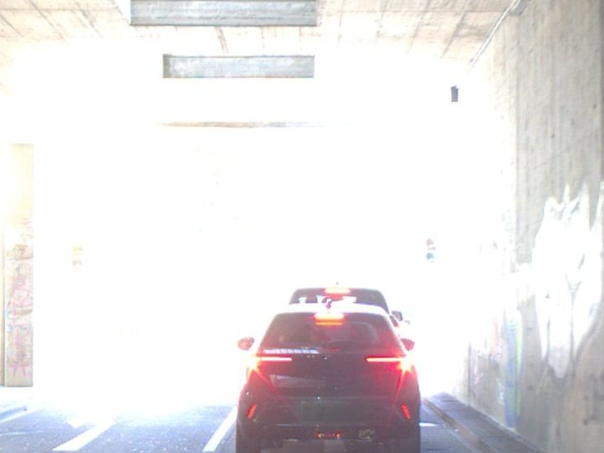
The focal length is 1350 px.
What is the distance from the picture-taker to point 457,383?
72.6 ft

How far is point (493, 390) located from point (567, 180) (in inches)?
225

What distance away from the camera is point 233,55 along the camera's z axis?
19105mm

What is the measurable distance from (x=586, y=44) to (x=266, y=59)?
9789 mm

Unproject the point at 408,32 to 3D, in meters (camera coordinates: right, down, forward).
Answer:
(1.39, -2.39, 17.63)

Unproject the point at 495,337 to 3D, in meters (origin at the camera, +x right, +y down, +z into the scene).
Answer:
(2.53, 1.38, 17.41)

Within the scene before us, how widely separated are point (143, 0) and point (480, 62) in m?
4.82

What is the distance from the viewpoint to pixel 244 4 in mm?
17367

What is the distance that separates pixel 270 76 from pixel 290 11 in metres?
3.80

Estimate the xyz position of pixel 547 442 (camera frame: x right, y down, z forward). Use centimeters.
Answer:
(251, 211, 1357)

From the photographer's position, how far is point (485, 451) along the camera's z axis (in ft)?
48.0

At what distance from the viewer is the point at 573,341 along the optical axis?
1224cm

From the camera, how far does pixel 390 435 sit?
1253 centimetres

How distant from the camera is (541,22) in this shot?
14.4 m

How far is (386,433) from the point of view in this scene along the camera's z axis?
12352mm

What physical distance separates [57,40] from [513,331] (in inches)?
275

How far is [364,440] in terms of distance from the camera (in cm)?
1316
